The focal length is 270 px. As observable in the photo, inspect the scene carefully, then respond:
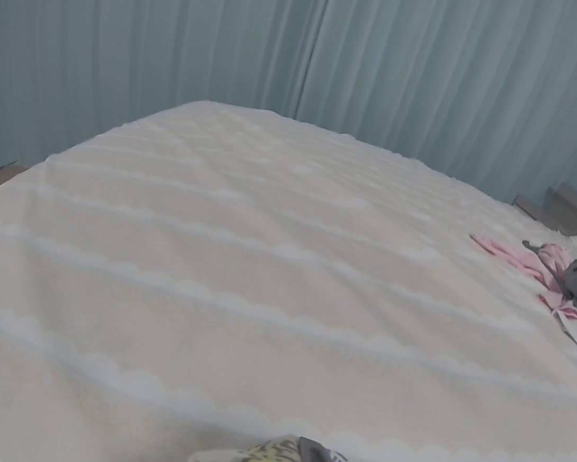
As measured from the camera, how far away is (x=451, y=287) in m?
0.27

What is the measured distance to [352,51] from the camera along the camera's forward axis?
3.294ft

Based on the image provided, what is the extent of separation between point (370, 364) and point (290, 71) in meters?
1.14

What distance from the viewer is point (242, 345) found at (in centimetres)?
15.4

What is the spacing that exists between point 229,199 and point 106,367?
0.22 m

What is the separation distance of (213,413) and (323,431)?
58 mm

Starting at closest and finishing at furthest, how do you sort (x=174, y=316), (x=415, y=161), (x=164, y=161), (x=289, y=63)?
(x=174, y=316), (x=164, y=161), (x=415, y=161), (x=289, y=63)

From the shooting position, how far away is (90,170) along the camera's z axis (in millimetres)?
321

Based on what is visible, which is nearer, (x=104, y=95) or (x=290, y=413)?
(x=290, y=413)

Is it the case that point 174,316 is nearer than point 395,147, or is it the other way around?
point 174,316

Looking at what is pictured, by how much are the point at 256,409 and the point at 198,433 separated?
0.03 meters

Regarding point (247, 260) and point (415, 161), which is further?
point (415, 161)

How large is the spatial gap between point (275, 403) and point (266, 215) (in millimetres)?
203

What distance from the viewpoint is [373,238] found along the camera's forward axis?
31.3 centimetres

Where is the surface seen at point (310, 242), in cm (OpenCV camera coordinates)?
(2.1, 1.1, 27.1)

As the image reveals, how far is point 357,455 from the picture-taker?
0.345 ft

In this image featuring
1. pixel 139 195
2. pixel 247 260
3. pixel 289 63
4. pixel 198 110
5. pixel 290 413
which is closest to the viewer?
pixel 290 413

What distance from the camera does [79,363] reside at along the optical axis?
4.56 inches

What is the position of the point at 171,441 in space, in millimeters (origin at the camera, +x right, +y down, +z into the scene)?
(-56, 94, 96)

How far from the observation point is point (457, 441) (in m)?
0.12

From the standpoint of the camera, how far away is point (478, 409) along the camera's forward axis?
0.14m

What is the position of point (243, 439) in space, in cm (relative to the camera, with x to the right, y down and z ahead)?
(-2.3, 9.8, 10.5)

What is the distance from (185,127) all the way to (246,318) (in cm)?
51.4
